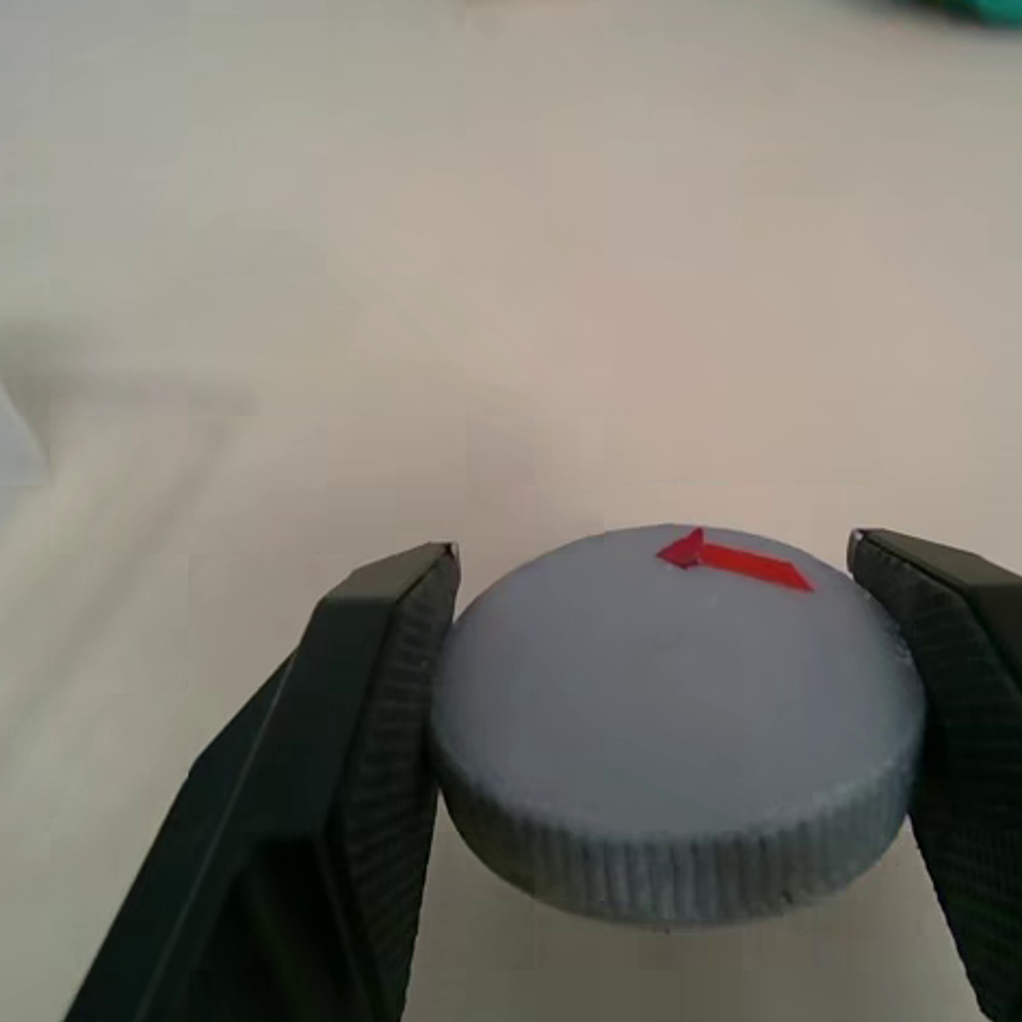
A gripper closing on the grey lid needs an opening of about 43 millimetres.
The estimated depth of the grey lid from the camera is 74 millimetres.
